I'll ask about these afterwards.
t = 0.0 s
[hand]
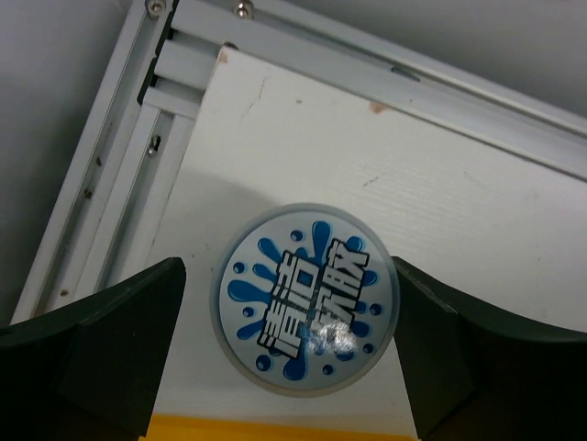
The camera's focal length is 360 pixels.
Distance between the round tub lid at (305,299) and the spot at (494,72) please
About 22.4cm
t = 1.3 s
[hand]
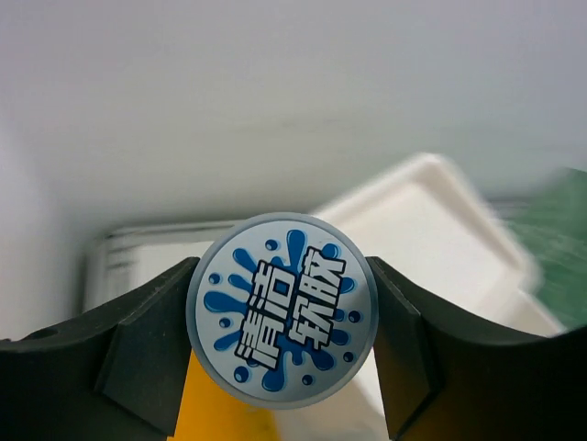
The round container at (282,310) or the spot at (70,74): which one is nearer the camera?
The round container at (282,310)
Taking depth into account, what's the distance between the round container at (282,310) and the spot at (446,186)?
About 39.4cm
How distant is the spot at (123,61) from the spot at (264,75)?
About 16.8cm
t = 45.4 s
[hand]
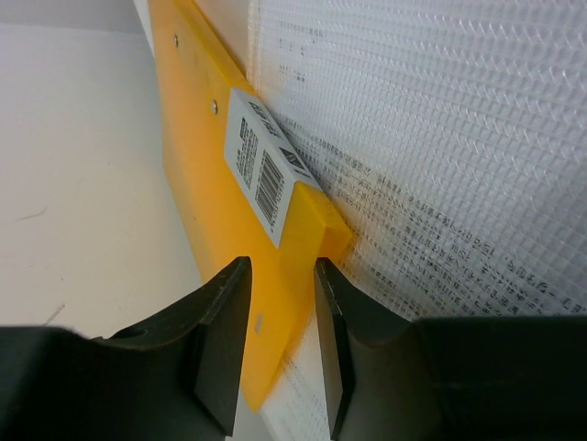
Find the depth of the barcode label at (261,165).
About 16.7cm
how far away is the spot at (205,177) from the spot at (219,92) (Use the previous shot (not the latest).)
About 17.0cm
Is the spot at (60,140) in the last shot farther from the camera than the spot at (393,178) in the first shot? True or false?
True
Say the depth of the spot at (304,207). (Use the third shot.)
About 14.2cm
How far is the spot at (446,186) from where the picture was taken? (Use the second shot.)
About 44.6cm
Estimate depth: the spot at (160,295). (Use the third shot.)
About 37.6cm
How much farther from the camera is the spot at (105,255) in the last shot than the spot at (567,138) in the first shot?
13.7cm
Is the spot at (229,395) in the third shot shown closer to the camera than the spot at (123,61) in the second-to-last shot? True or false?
True
